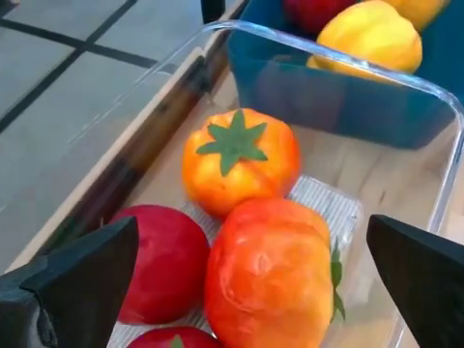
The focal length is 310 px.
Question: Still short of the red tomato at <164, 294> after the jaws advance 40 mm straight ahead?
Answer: no

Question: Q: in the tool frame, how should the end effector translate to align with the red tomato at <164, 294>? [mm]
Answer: left by 39 mm, down by 51 mm

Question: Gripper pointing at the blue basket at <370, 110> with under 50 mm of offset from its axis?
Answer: no

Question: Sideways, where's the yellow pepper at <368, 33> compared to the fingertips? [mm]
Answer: right by 96 mm

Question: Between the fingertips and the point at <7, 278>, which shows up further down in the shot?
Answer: the point at <7, 278>

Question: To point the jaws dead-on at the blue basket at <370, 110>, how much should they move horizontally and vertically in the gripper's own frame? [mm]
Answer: right by 98 mm, up by 23 mm

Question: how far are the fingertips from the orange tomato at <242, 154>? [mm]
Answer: 83 mm

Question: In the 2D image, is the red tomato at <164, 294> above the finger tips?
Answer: no

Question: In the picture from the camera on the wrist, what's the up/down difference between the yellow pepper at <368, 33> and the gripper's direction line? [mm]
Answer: up by 77 mm

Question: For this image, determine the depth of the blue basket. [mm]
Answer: 232 mm

